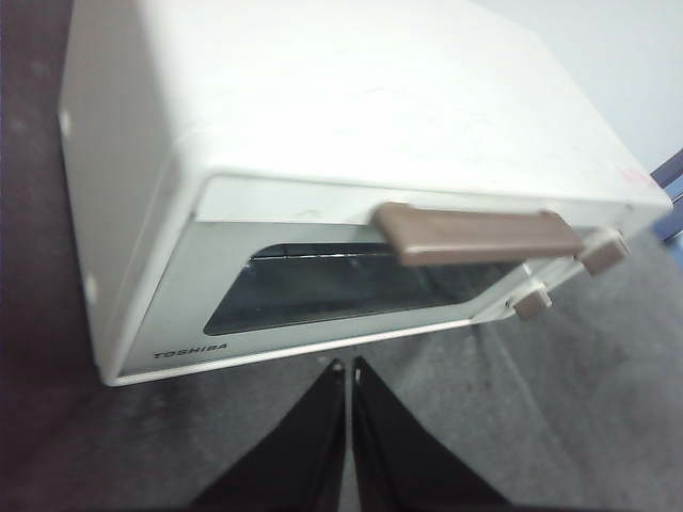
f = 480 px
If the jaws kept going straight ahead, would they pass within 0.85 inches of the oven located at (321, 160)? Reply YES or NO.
NO
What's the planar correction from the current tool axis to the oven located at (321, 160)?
It's 0.4 inches to the left and 1.7 inches up.
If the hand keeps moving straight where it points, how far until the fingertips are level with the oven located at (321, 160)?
2.3 inches along the approach axis.
